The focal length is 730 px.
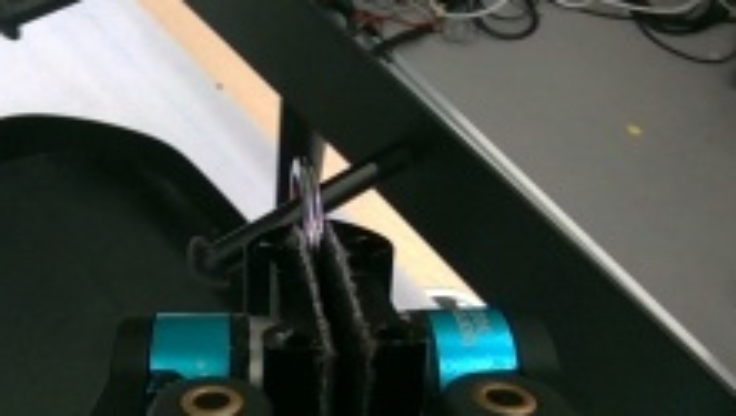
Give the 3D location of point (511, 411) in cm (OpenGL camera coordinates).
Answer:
(1.4, -2.0, -7.3)

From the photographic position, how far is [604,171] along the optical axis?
1392 millimetres

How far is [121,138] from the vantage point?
0.307 meters

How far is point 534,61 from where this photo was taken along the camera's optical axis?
59.17 inches

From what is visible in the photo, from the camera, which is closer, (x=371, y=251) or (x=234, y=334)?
(x=234, y=334)

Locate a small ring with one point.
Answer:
[301,184]

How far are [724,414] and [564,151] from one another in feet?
4.374

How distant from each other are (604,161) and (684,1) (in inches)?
17.82

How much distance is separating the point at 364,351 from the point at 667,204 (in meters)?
1.392

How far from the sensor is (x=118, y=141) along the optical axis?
0.309 metres

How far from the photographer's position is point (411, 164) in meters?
0.130

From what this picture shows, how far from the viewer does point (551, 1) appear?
159.5cm

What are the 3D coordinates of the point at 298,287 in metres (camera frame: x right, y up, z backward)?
(-0.010, -0.011, -0.099)

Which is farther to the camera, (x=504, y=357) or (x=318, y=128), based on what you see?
(x=318, y=128)

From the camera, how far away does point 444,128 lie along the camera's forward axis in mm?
121

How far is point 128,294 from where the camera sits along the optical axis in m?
0.296

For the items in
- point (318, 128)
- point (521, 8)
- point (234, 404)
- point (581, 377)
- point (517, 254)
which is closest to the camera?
point (234, 404)

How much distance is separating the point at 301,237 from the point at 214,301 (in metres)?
0.194
